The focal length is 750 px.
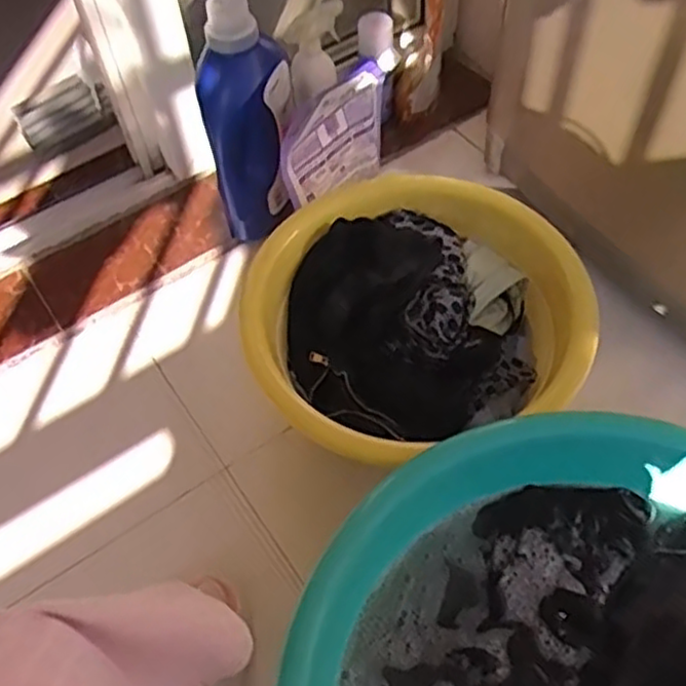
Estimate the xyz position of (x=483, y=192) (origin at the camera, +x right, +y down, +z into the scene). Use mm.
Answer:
(171, -184, 911)

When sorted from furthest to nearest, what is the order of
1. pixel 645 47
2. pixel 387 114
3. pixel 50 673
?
pixel 387 114 > pixel 645 47 > pixel 50 673

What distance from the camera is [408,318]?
84.9 cm

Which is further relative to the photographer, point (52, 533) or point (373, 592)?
point (52, 533)

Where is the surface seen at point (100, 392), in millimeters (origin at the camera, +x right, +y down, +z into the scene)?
(-314, 64, 959)

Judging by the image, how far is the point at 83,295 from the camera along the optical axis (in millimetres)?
1036

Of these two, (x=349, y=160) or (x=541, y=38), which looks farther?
(x=349, y=160)

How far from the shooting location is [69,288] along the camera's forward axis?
3.395 feet

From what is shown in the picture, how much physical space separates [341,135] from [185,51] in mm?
228

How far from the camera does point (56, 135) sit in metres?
1.10

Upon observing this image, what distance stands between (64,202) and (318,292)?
46.4 cm

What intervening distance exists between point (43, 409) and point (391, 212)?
504 millimetres

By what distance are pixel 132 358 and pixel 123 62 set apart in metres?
0.39

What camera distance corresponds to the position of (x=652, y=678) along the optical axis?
36.9 cm

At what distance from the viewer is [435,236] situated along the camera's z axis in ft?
2.92

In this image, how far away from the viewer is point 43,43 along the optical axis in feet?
4.03

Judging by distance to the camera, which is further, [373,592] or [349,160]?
[349,160]

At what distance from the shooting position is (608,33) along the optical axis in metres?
0.77

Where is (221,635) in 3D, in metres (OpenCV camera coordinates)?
(-0.084, 0.201, 0.515)

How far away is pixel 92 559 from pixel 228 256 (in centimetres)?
43.9

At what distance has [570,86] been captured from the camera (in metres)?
0.86

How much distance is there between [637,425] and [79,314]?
0.71m

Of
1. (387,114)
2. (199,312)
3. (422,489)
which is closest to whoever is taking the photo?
(422,489)
